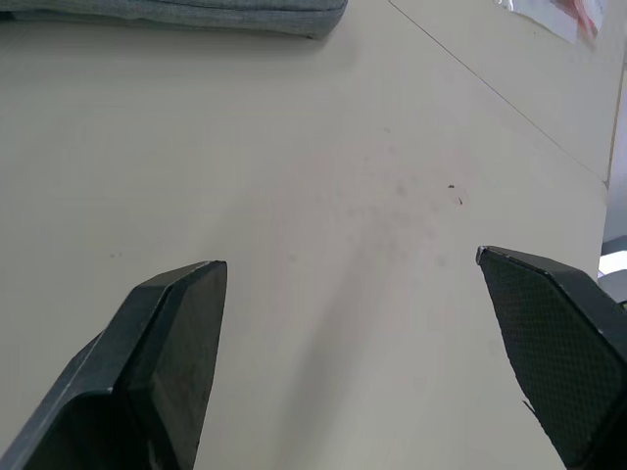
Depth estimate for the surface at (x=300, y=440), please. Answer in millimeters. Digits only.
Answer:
151
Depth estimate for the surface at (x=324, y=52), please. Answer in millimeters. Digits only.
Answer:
246
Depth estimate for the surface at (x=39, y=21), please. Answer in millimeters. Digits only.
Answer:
174
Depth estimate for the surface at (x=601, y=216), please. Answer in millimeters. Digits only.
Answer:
316
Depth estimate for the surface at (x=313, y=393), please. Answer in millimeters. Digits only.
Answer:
163
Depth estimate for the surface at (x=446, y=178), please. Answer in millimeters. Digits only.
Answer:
250
